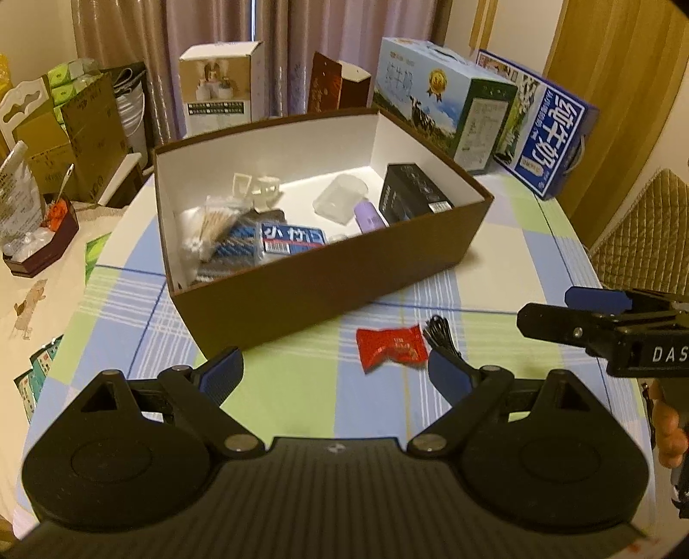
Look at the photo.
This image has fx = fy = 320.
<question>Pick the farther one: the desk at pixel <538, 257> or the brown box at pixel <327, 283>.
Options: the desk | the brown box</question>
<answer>the desk</answer>
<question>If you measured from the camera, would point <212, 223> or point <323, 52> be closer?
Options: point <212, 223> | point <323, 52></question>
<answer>point <212, 223></answer>
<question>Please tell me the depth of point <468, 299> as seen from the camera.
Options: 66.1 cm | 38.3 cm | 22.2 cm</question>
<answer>38.3 cm</answer>
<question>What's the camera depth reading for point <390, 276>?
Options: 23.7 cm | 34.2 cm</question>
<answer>34.2 cm</answer>
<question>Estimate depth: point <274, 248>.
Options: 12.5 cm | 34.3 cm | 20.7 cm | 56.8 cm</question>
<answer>34.3 cm</answer>
